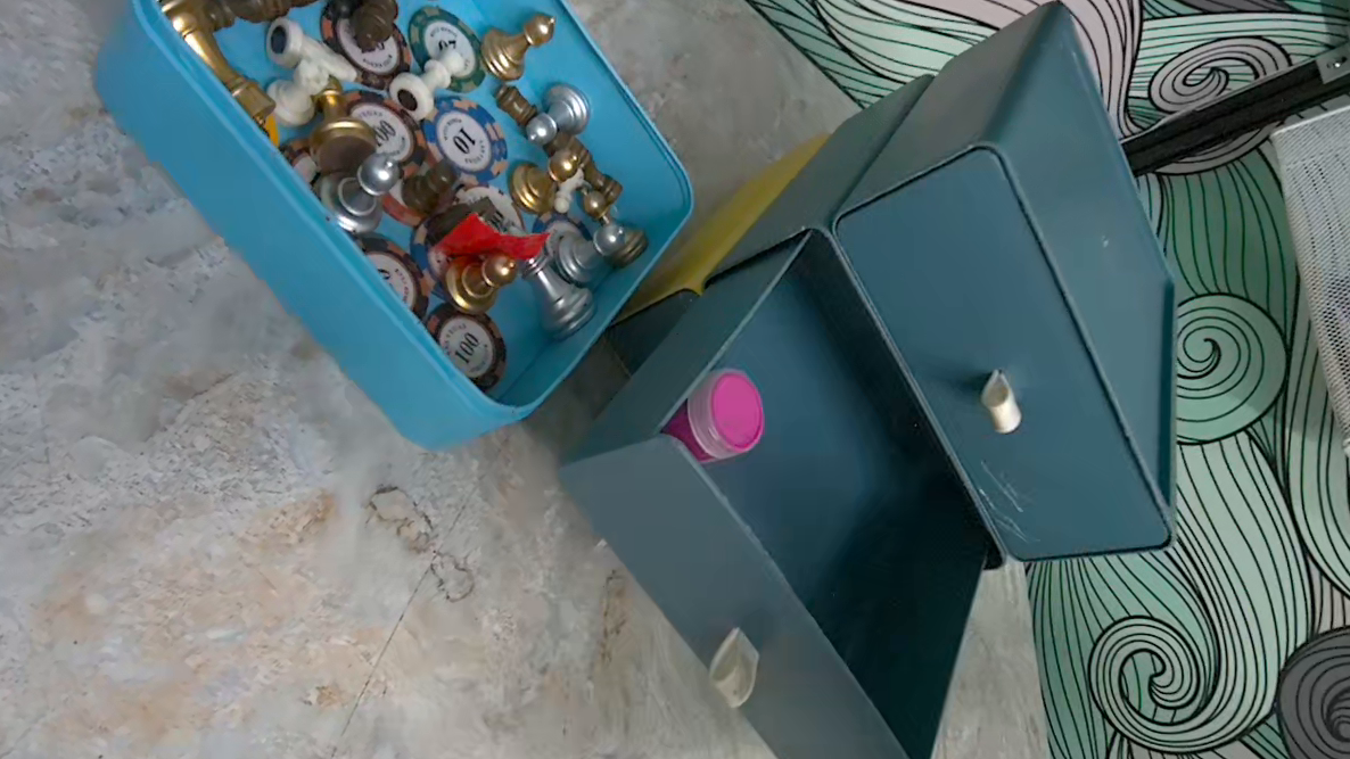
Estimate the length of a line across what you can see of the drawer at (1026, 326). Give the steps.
Actual size ≈ 18.3 cm
Opposite edges: (942, 164), (1142, 547)
Apparent size = √((1142 - 942)² + (547 - 164)²) = 432 px
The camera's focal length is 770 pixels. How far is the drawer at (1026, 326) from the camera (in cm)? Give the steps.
Depth = focal length × actual size / apparent size = 770 × 18.3 / 432 = 32.6 cm
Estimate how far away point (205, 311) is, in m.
0.277
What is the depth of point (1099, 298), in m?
0.339
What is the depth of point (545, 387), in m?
0.308
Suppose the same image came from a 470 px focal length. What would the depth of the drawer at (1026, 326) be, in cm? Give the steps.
Depth = focal length × actual size / apparent size = 470 × 18.3 / 432 = 19.9 cm
